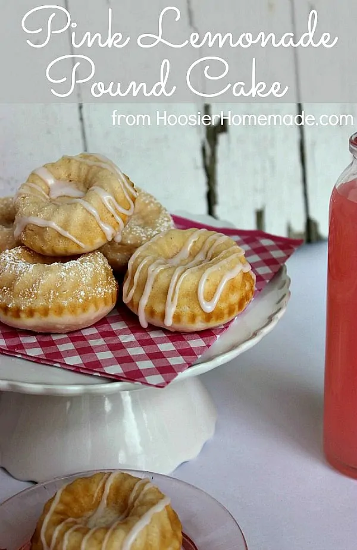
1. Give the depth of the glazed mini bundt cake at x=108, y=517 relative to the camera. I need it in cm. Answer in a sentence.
The glazed mini bundt cake at x=108, y=517 is at a depth of 67.1 cm.
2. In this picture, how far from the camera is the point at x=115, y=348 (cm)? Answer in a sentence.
The point at x=115, y=348 has a depth from the camera of 73.6 cm.
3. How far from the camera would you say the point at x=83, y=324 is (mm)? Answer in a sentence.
Relative to the camera, the point at x=83, y=324 sits at a depth of 757 mm.
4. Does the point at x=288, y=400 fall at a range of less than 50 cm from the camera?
no
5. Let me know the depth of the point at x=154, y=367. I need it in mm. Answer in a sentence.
From where the picture was taken, the point at x=154, y=367 is about 713 mm away.
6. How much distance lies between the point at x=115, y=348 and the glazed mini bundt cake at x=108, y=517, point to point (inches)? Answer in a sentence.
Between the point at x=115, y=348 and the glazed mini bundt cake at x=108, y=517, the distance is 4.6 in.
